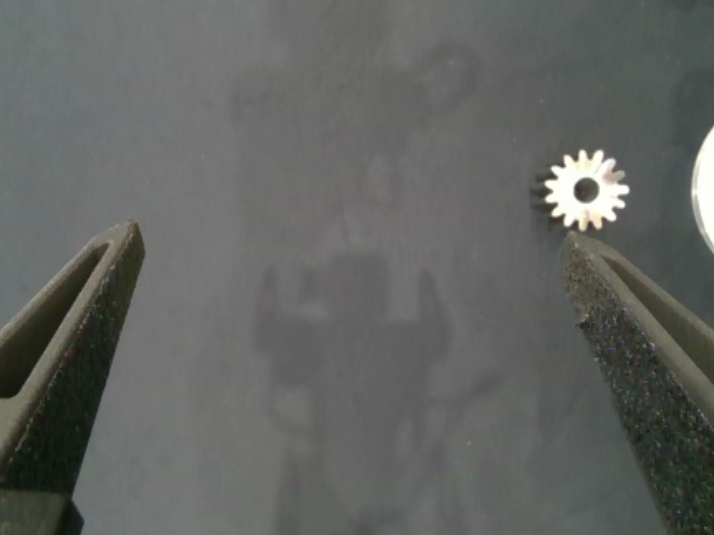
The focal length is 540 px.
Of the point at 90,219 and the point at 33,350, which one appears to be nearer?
the point at 33,350

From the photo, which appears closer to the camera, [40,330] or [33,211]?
[40,330]

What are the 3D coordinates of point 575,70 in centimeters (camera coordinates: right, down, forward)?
(14.6, -13.3, 37.5)

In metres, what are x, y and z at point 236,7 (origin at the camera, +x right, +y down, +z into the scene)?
(-0.086, -0.183, 0.369)

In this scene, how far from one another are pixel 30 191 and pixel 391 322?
0.281m

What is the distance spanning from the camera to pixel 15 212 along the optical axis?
37.4 centimetres

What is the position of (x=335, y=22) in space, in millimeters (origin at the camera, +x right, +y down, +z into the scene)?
(-16, -171, 371)

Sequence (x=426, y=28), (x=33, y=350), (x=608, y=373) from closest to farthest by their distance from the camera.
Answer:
(x=33, y=350) < (x=608, y=373) < (x=426, y=28)

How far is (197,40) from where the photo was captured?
37.0 centimetres

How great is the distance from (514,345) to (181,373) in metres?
0.238

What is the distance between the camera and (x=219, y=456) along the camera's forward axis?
388 mm

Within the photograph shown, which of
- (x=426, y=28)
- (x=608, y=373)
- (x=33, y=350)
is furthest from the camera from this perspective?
(x=426, y=28)

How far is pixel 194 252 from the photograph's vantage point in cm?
37.9

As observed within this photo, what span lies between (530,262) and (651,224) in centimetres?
8.4

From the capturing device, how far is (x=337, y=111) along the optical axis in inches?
14.74

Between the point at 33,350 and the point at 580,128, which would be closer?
the point at 33,350

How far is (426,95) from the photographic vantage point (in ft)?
1.229

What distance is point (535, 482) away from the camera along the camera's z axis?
0.392 meters

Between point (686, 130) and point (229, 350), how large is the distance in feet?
1.140

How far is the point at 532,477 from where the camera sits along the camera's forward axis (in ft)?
1.284

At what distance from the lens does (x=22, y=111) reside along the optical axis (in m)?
0.370

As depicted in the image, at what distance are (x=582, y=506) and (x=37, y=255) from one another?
1.415 ft

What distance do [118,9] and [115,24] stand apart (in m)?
0.011
